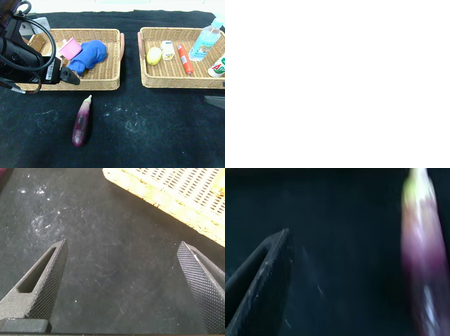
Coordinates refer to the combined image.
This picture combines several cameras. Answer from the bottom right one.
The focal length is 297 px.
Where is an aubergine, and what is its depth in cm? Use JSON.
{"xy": [425, 265], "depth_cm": 24.4}
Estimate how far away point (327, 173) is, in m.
0.245
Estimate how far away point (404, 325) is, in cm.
30.0
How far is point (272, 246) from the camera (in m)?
0.107
